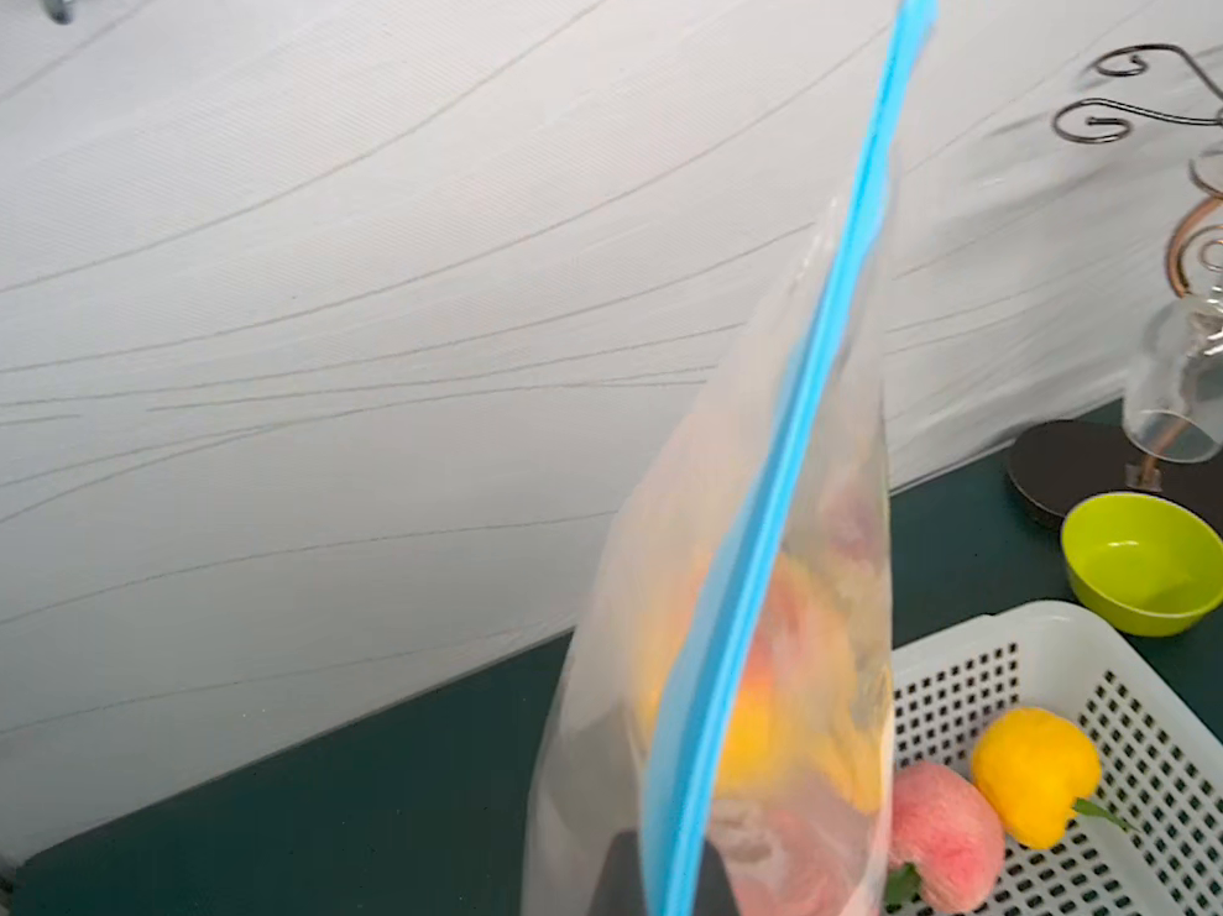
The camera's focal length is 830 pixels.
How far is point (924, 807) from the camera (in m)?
0.484
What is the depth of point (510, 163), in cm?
47.3
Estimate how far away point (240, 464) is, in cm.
50.4
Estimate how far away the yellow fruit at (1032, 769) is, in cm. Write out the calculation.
True size ≈ 6.9 cm
Edge pixels: (999, 817), (1068, 721)
Size in the image = √((1068 - 999)² + (817 - 721)²) = 118 px
Distance from the camera = focal length · true size / size in the image = 830 · 6.9 / 118 = 48.5 cm
